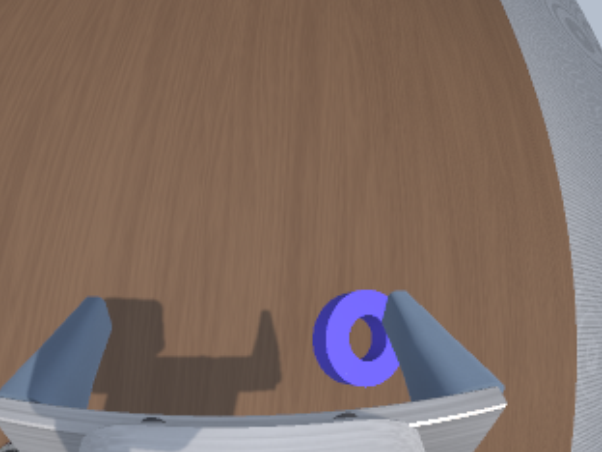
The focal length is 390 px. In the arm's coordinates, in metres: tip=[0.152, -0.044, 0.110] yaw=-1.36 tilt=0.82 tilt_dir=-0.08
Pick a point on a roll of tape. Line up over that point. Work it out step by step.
Roll of tape: at (336, 339)
Spot straight below the gripper: (182, 325)
Error right in the picture ≈ 0.096 m
Error up in the picture ≈ -0.010 m
Picture right, in the arm's axes = (cos(yaw), sin(yaw)) = (cos(-1.36), sin(-1.36)) = (0.209, -0.978)
Picture up, in the arm's axes = (-sin(yaw), cos(yaw)) = (0.978, 0.209)
Move = error right · picture right + error up · picture up = 0.096 · (0.209, -0.978) + (-0.010) · (0.978, 0.209) = (0.010, -0.096) m
New position = tip + move = (0.152, -0.044) + (0.010, -0.096) = (0.162, -0.140) m
Length of the move = √(0.010² + (-0.096)²) = 0.097 m
Lined up to begin with (within 0.02 m)? 0.097 ≥ 0.02, so no
